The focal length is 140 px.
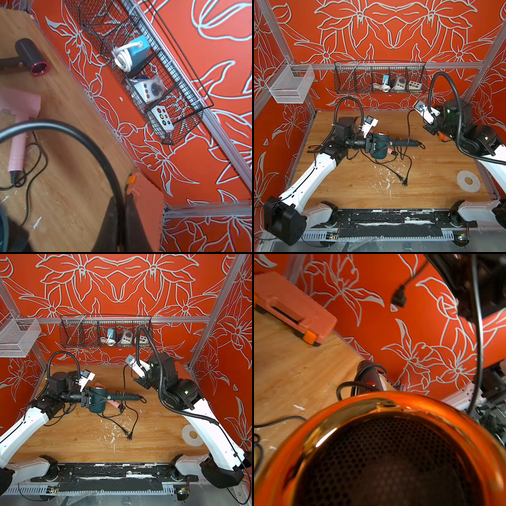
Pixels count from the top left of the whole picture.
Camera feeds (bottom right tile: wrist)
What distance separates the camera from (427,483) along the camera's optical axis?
0.066 meters

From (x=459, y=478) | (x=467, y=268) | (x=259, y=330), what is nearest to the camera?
(x=459, y=478)

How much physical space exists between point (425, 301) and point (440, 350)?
22.6cm

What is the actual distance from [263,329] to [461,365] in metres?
0.804

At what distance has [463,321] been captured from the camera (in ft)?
1.951

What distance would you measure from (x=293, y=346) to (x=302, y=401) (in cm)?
19.4

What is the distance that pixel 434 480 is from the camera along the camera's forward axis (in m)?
0.066

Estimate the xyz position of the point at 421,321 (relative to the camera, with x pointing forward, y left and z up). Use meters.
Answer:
(0.643, -0.193, 0.254)

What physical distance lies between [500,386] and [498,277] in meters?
0.369

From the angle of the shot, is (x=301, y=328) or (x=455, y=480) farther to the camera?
(x=301, y=328)

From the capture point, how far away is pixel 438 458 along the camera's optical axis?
6.9 cm

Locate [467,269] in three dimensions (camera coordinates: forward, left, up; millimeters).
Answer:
(159, -103, 123)

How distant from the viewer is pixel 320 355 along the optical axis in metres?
0.552

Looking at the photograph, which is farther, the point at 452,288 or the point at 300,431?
the point at 452,288

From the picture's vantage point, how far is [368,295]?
0.652 metres

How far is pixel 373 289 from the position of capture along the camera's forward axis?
2.082ft

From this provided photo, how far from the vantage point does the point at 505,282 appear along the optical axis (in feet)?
0.496

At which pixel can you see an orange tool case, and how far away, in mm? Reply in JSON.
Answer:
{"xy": [286, 307], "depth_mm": 501}
